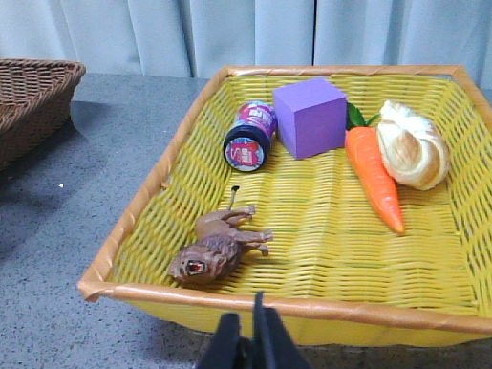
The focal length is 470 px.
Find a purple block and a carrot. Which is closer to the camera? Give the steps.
Purple block: at (310, 116), depth ≈ 48.1 cm
Carrot: at (374, 177), depth ≈ 43.5 cm
Comparison: 43.5 < 48.1
Closer: carrot
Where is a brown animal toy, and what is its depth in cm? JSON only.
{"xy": [216, 249], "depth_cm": 34.2}
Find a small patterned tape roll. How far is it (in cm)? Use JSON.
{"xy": [249, 136], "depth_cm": 46.9}
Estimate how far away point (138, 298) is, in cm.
27.4
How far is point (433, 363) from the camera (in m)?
0.309
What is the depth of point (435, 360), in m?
0.310
